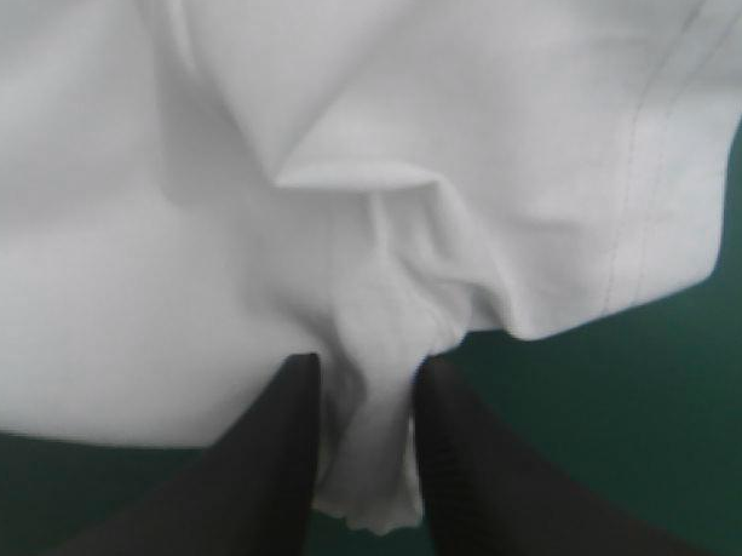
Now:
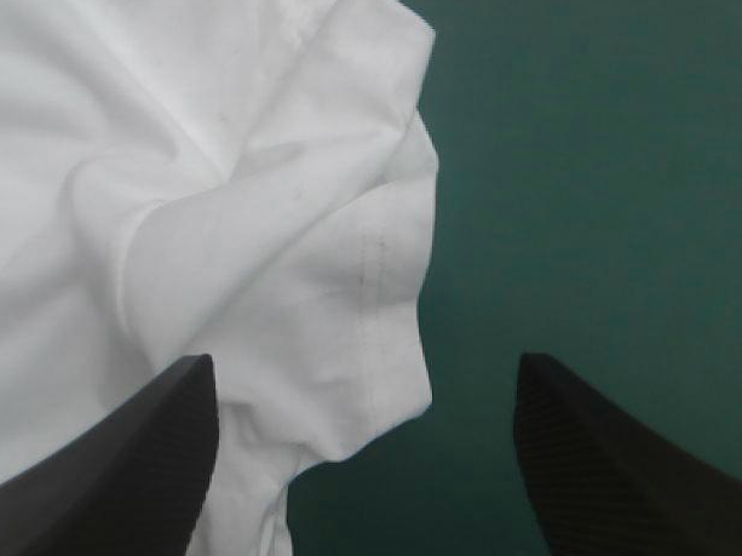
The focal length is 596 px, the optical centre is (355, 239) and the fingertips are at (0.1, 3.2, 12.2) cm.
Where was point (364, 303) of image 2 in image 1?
[662, 77]
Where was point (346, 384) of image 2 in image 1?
[575, 232]
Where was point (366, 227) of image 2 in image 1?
out of view
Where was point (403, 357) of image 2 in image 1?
[687, 198]
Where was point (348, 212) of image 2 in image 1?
out of view
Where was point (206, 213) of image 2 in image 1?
out of view
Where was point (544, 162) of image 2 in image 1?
out of view
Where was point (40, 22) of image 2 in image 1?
out of view
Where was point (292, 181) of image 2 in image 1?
out of view
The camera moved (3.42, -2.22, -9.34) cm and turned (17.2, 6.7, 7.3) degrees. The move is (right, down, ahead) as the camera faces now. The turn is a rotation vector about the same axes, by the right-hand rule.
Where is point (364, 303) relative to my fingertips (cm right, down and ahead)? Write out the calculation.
In image 1: (662, 77)
Lens distortion: small
Corrected for the turn = (662, 77) rotated by (-17.2, -6.7, -7.3) degrees = (558, 233)
Shift in x = 558 - 364 = 194 px
Pixels from centre = 558 - 355 = 203 px
Depth = (focal length * move right - pixels from centre * move ahead) / shift = (596 * 3.42 - 203 * (-9.34)) / 194 = (2038.32 - (-1896.02)) / 194 = 3934.34 / 194 = 20.3 cm
Right of the camera = (x - centre x) * depth / focal length = (364 - 355) * 20.3 / 596 = 0.3 cm
Down from the camera = (y - centre y) * depth / focal length = (303 - 239) * 20.3 / 596 = 2.2 cm
Offset = (right, down, depth) - fingertips = (0.3, 2.2, 20.3) - (0.1, 3.2, 12.2) = (0.2, -1.0, 8.1) cm
Between the fingers? no
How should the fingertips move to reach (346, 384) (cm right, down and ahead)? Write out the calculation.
In image 1: (575, 232)
Lens distortion: small
Corrected for the turn = (575, 232) rotated by (-17.2, -6.7, -7.3) degrees = (514, 388)
Shift in x = 514 - 346 = 168 px
Pixels from centre = 514 - 355 = 159 px
Depth = (focal length * move right - pixels from centre * move ahead) / shift = (596 * 3.42 - 159 * (-9.34)) / 168 = (2038.32 - (-1485.06)) / 168 = 3523.38 / 168 = 21.0 cm
Right of the camera = (x - centre x) * depth / focal length = (346 - 355) * 21.0 / 596 = -0.3 cm
Down from the camera = (y - centre y) * depth / focal length = (384 - 239) * 21.0 / 596 = 5.1 cm
Offset = (right, down, depth) - fingertips = (-0.3, 5.1, 21.0) - (0.1, 3.2, 12.2) = (-0.4, 1.9, 8.8) cm
Between the fingers? no
